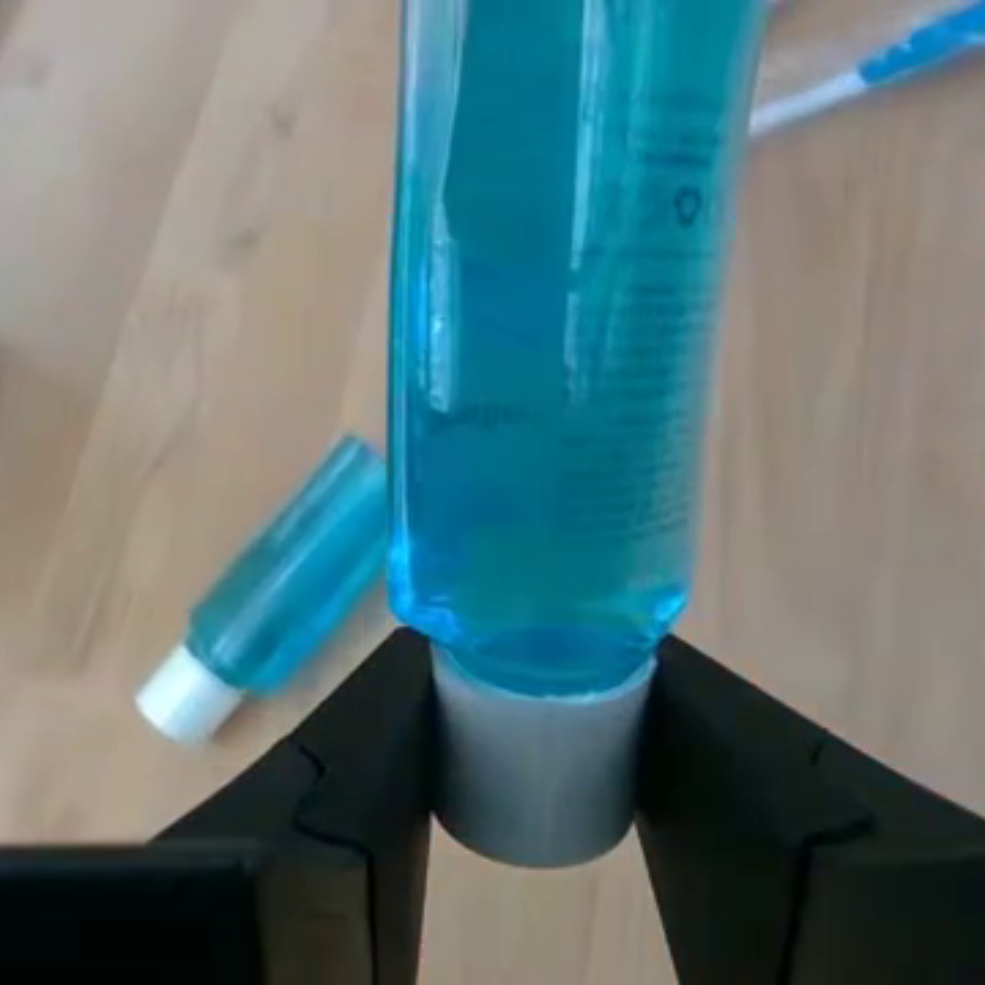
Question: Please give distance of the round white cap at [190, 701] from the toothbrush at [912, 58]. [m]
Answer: Straight line: 0.252 m.

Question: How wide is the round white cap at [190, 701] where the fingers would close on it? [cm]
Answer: Around 2.2 cm, I'd say.

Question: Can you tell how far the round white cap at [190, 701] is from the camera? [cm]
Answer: The round white cap at [190, 701] sits about 22.9 cm away.

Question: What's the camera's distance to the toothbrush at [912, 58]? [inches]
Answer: Somewhere near 9.1 in.

